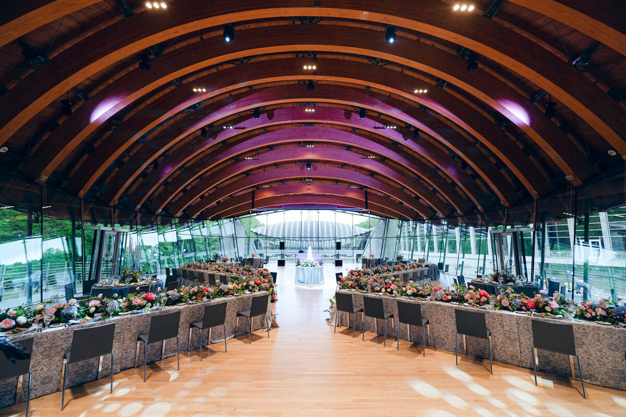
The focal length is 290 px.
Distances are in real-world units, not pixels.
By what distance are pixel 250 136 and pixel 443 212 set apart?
12558 millimetres

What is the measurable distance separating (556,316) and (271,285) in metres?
7.23

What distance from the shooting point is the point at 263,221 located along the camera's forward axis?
2800cm

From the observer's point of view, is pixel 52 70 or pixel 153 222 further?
pixel 153 222

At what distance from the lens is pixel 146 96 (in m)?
9.08

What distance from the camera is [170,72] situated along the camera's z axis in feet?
23.5

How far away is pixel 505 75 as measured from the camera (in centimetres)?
743

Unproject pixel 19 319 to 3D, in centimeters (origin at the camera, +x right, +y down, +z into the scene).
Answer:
(-410, 156, 400)

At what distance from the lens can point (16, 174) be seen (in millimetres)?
7609

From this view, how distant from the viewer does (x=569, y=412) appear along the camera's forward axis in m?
3.75

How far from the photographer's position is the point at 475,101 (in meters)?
9.05

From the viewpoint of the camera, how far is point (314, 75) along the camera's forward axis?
8211 mm

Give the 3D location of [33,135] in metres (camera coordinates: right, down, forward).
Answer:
(-7.69, -2.01, 7.87)

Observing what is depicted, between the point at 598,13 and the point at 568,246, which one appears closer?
the point at 598,13

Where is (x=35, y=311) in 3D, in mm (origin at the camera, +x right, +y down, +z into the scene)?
(-4227, 1576, 4355)

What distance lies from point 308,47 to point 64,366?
7.68 meters

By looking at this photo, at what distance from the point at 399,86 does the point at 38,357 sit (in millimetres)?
9579

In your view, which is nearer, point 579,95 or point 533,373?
point 533,373

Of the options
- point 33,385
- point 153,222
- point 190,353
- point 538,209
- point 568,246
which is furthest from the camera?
point 153,222

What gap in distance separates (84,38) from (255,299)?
671cm

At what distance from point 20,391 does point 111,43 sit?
20.3 feet

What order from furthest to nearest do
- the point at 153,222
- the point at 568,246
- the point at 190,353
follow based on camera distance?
the point at 153,222, the point at 568,246, the point at 190,353

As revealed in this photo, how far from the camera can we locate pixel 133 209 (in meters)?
14.1
